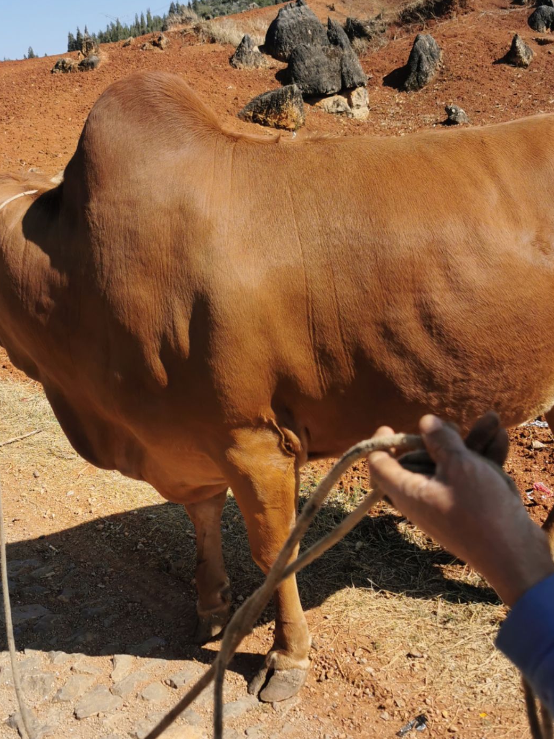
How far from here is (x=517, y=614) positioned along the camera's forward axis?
4.38ft

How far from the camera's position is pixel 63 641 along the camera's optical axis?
441 cm

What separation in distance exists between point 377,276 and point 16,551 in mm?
3191

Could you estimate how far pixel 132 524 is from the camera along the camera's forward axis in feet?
18.6

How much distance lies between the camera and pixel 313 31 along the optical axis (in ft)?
65.6

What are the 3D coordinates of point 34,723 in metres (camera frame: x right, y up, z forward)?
(-1.08, -1.56, 3.78)

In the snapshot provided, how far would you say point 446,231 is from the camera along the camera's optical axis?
3.49 meters

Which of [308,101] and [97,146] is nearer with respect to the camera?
[97,146]

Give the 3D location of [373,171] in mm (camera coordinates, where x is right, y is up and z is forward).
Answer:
(421, 865, 3632)

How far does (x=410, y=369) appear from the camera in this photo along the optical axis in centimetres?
355

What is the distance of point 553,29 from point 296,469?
22.1 meters

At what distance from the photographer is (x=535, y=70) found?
18.7 metres

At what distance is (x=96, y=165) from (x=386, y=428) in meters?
2.41

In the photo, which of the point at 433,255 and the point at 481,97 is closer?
the point at 433,255

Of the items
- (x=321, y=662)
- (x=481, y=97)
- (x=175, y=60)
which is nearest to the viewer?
(x=321, y=662)

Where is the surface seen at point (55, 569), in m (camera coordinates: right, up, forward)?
(-1.35, -1.21, 5.14)

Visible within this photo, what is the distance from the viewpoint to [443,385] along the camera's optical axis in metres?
3.60

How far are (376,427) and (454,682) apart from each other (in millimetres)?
1253

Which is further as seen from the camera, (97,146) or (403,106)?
(403,106)

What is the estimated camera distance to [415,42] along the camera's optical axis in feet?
63.0

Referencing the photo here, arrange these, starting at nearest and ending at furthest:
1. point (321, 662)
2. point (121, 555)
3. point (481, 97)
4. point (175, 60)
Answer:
1. point (321, 662)
2. point (121, 555)
3. point (481, 97)
4. point (175, 60)

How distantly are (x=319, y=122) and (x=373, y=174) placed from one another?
1329cm

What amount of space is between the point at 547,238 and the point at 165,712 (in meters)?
2.74
